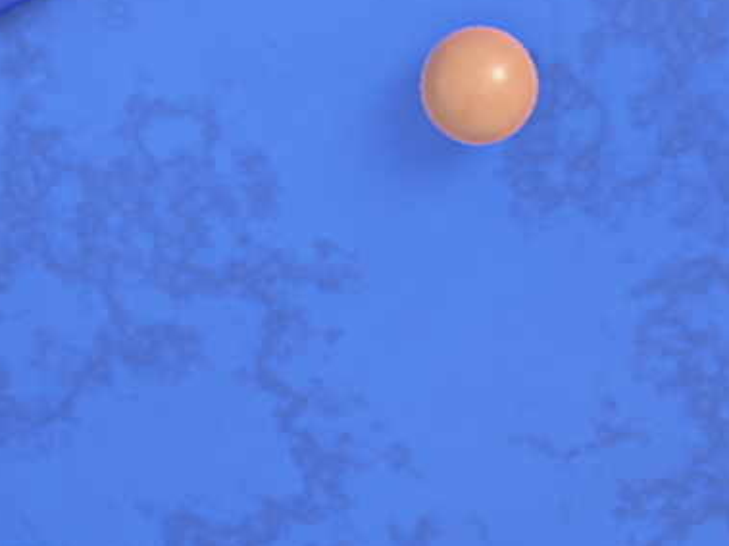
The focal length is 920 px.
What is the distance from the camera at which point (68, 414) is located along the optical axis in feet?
0.815

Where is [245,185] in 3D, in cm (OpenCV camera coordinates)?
(-2.8, -2.1, 22.3)

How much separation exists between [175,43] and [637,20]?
0.105 m

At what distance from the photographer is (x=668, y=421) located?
0.762ft

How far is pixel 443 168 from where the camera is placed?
0.710ft

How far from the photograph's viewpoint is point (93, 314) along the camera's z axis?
23.8cm

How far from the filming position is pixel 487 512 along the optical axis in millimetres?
246

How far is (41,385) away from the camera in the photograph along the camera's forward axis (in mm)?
246

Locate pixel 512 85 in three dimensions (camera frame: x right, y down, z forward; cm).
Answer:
(3.0, -3.9, 18.5)

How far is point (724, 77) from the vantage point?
0.663 ft

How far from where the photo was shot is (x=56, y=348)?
242 mm
